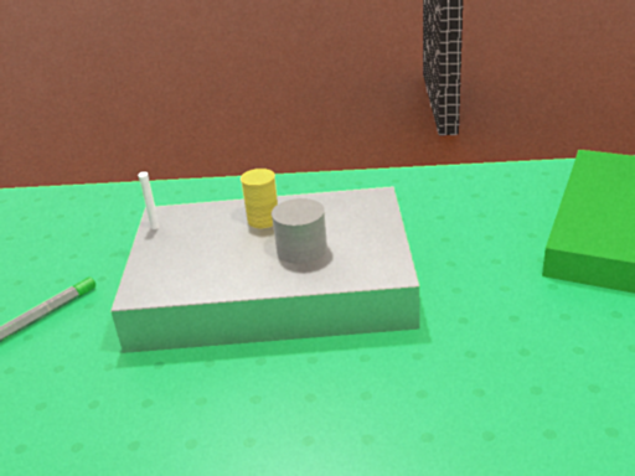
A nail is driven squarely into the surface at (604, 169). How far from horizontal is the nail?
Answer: Approx. 90°
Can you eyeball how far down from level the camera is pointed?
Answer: Approx. 33°
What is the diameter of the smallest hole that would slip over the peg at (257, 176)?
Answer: Approx. 0.022 metres
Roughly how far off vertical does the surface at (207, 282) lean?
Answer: Approx. 90°
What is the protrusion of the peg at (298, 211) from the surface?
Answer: Approx. 0.028 metres
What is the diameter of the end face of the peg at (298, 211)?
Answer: Approx. 0.032 metres
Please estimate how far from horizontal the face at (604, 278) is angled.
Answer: Approx. 90°
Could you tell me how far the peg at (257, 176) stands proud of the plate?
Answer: Approx. 0.033 metres
